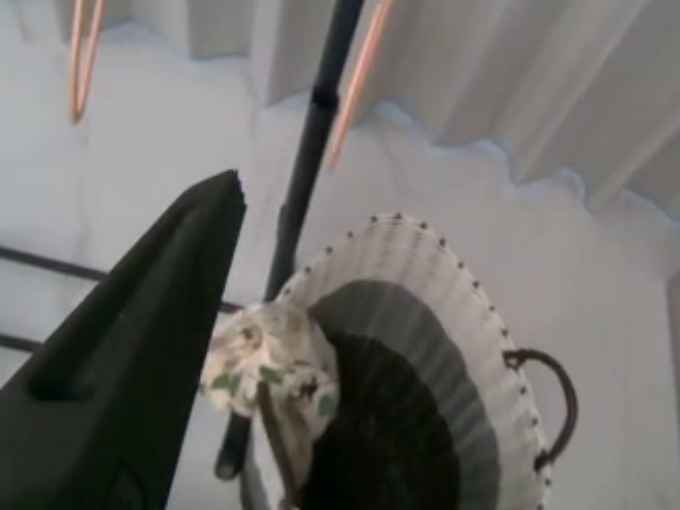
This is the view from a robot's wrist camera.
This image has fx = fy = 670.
- Which is the closer of the two, the point at [509, 147] or the point at [639, 110]?
- The point at [639, 110]
- Which is the closer of the two, the point at [249, 335] or the point at [499, 199]?
- The point at [249, 335]
- Which is the closer of the two, the point at [631, 405] or the point at [455, 362]?
- The point at [455, 362]
- Estimate the camera's range to the point at [426, 420].
- 1.09 metres
